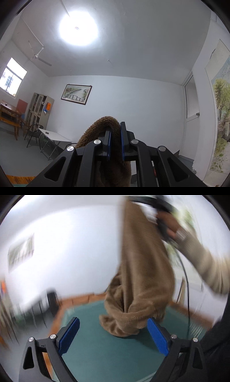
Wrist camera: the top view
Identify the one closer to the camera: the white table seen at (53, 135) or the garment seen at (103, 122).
The garment is closer.
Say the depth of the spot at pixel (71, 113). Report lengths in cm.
Depth: 249.0 cm.
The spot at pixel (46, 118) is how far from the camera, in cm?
253.2 cm, roughly.
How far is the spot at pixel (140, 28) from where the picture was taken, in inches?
Its depth is about 42.3 in.
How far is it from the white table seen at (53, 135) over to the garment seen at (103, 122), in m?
2.600 m
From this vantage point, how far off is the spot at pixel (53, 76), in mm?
3466 mm, roughly.
